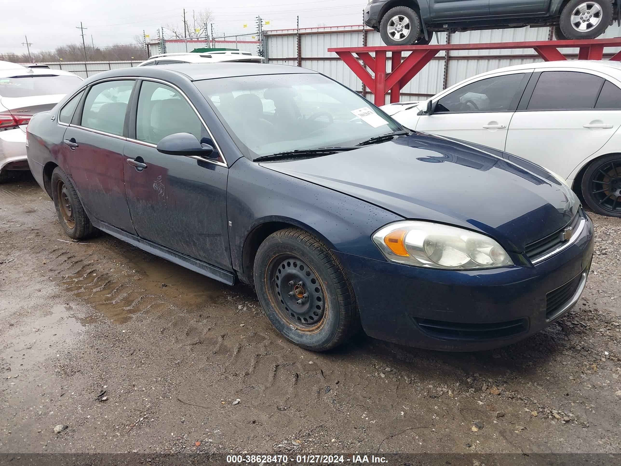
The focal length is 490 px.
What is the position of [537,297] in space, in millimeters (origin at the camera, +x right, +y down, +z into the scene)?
(1073, 303, 2311)

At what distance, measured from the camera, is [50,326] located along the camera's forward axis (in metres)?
3.24

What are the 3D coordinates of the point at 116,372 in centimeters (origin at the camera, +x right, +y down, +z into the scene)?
(-107, 77, 271)

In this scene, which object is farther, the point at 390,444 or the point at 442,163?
the point at 442,163

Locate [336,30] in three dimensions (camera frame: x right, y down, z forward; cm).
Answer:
(103, -791, 1919)

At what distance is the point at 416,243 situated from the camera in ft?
7.43

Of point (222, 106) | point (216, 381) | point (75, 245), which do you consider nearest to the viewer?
point (216, 381)

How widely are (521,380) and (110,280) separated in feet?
10.0

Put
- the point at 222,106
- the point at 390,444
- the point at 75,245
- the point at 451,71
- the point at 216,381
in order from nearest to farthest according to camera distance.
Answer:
the point at 390,444 → the point at 216,381 → the point at 222,106 → the point at 75,245 → the point at 451,71

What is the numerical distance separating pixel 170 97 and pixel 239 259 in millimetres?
1268

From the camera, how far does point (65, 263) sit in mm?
4266

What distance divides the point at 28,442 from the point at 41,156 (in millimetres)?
3317

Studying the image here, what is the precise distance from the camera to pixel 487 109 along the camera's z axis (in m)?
5.48

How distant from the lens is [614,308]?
3.21 meters

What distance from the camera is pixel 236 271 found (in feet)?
10.2

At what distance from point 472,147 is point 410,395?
1795 millimetres

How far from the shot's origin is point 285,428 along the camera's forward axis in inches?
88.7

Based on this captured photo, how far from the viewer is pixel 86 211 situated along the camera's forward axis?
171 inches

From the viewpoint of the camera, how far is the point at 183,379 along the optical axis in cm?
263

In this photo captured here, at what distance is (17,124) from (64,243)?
297 centimetres

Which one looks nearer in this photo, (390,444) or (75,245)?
(390,444)

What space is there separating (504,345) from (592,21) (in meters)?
7.39

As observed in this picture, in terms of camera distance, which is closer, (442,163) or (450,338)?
(450,338)
